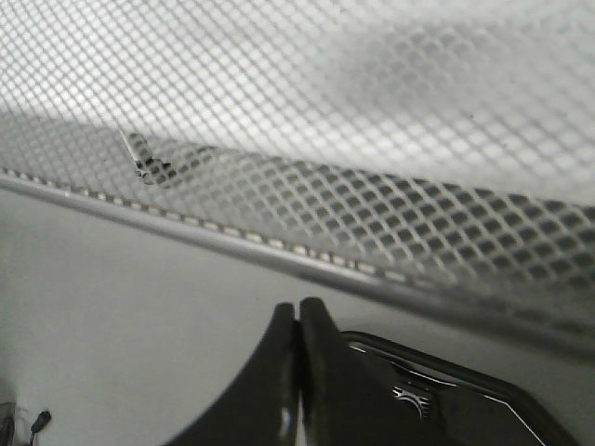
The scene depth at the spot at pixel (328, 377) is 7.8 cm.
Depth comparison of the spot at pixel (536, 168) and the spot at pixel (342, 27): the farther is the spot at pixel (342, 27).
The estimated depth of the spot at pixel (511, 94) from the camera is 17.5 cm.
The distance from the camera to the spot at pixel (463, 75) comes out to 18.3 cm.
